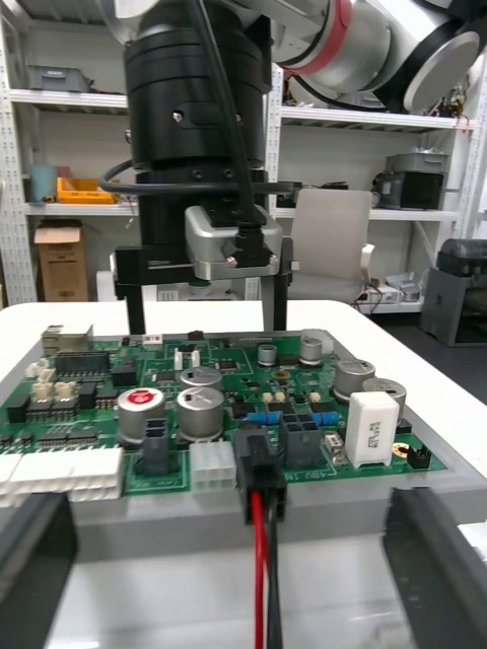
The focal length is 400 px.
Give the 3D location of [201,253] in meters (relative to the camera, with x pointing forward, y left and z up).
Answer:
(0.180, 0.017, 0.032)

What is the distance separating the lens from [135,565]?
0.129 m

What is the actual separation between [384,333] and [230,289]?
2.223 metres

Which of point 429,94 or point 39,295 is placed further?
point 39,295

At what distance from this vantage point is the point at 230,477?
0.430 ft

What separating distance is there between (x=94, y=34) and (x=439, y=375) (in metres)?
2.917

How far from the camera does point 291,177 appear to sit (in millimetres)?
2890

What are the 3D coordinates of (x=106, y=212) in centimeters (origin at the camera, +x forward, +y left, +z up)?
(234.5, 79.2, 65.4)

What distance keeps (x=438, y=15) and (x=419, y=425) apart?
0.381m

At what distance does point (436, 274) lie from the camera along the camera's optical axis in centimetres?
267.5

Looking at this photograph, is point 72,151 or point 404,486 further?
point 72,151

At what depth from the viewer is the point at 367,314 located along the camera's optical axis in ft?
9.540

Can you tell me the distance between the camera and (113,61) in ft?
8.244

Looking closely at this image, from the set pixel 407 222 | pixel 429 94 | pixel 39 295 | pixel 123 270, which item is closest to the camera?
pixel 123 270

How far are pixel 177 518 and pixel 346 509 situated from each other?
0.180 feet

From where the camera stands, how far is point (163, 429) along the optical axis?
0.142 m

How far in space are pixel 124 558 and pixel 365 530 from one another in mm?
80

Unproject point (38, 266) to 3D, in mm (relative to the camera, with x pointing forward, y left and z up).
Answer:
(2442, 1246, 351)

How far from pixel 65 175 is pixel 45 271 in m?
0.670

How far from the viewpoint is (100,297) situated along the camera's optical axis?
2521 mm

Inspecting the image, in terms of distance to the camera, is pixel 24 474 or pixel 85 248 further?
pixel 85 248

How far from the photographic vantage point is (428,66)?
36.3cm

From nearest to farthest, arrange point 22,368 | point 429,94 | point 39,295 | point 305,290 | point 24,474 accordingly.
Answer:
point 24,474
point 22,368
point 429,94
point 305,290
point 39,295
